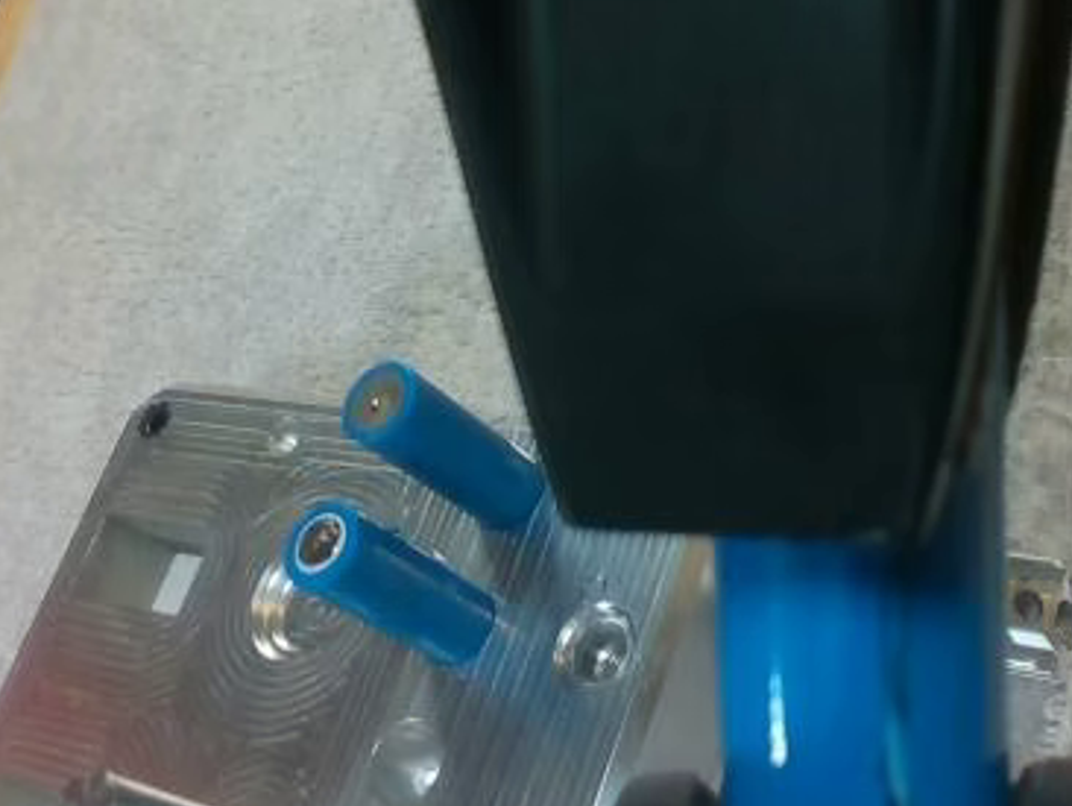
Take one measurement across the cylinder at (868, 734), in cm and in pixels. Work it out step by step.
Actual size ~ 1.5 cm
Endpoints: (723, 738), (1004, 731)
Apparent size = sqrt((1004 - 723)**2 + (738 - 731)**2) = 281 px
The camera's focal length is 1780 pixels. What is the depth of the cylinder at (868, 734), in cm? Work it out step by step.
Depth = focal length * actual size / apparent size = 1780 * 1.5 / 281 = 9.5 cm
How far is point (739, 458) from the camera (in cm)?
9.0
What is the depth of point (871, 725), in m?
0.091
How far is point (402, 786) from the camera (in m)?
0.367
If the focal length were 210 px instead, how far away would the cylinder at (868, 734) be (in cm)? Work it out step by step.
Depth = focal length * actual size / apparent size = 210 * 1.5 / 281 = 1.1 cm
